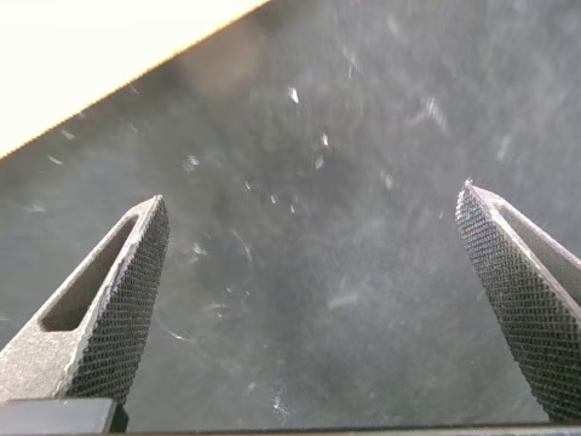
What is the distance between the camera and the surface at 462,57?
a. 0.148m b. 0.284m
b. 0.284m
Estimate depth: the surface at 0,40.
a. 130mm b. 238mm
b. 238mm
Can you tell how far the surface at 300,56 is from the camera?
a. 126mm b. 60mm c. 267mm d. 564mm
c. 267mm
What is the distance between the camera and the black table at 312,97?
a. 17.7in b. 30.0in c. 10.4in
c. 10.4in
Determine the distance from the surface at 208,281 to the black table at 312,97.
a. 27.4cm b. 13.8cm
b. 13.8cm
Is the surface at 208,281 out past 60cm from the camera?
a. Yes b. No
b. No
